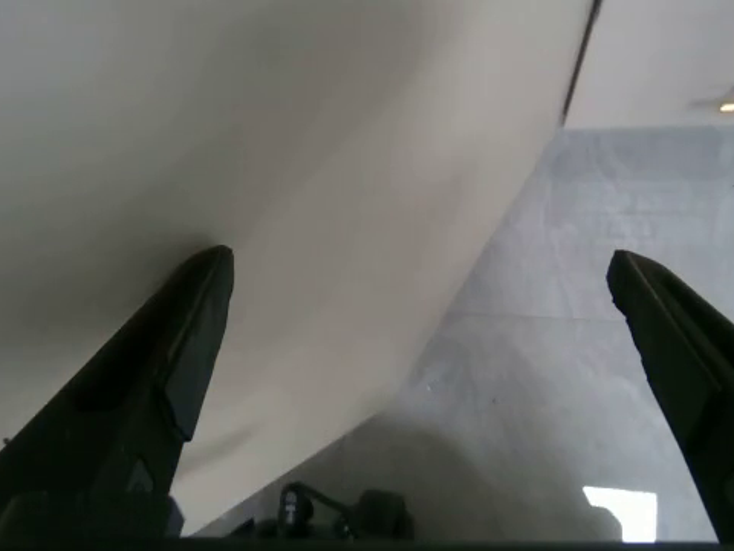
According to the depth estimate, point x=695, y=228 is 25 inches from the camera.
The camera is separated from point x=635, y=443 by 25 inches.
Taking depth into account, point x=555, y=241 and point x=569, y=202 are 2 inches apart.
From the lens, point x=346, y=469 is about 28 inches away.
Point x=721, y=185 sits 25 inches from the camera.
